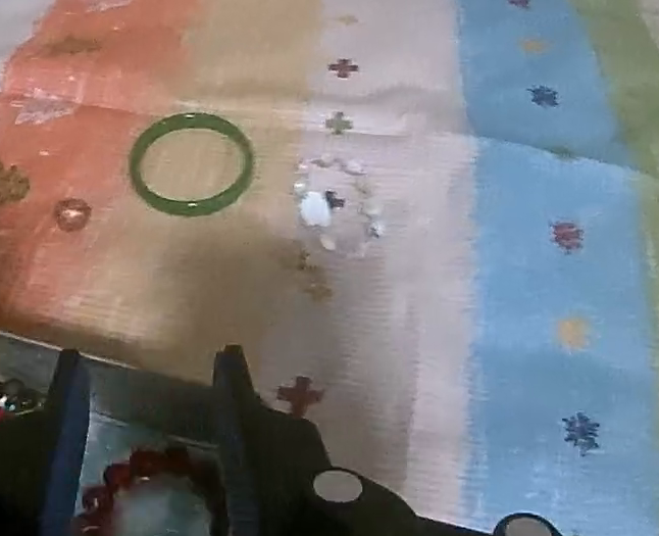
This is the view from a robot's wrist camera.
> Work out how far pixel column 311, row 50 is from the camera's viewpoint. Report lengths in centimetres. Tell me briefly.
41.4cm or so.
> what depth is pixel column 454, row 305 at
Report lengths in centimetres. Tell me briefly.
31.5cm from the camera.
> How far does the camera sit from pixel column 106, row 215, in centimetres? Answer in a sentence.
That's 32.5cm.
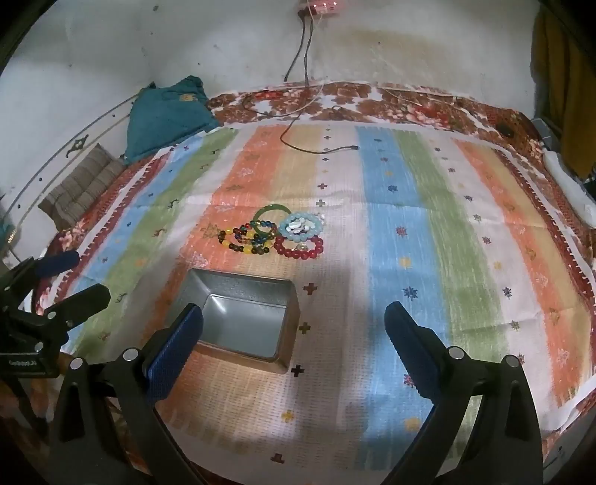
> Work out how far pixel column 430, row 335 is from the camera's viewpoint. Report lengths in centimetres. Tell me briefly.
7.6cm or so.
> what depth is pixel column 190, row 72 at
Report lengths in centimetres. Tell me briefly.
84.6cm from the camera.
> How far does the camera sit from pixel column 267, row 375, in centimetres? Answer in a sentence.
That's 23.3cm.
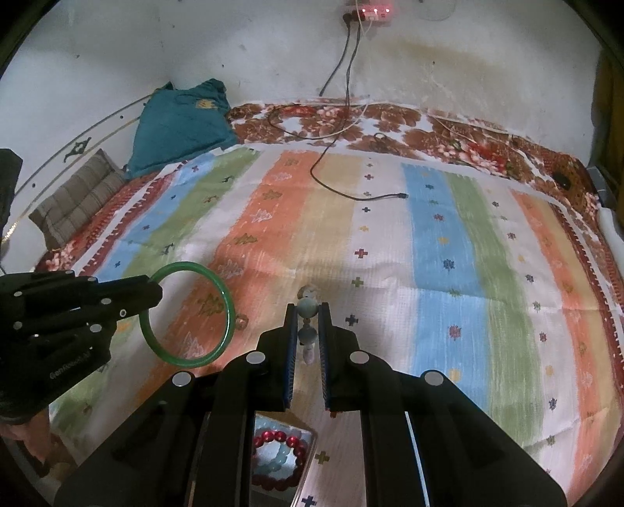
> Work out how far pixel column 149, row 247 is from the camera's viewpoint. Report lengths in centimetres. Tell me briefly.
39.5cm or so.
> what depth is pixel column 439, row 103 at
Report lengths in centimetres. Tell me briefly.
67.4cm from the camera.
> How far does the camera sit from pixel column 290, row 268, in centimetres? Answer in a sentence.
That's 35.1cm.
